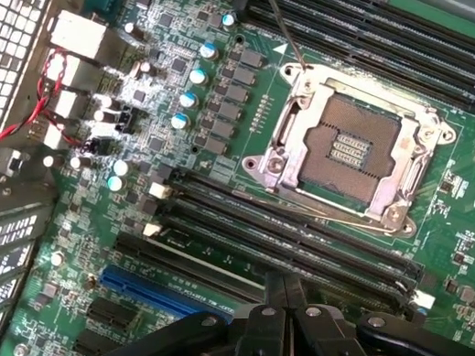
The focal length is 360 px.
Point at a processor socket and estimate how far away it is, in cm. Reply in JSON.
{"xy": [349, 154], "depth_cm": 20.0}
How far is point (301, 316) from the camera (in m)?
0.103
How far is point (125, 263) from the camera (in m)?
0.207
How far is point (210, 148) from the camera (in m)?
0.197
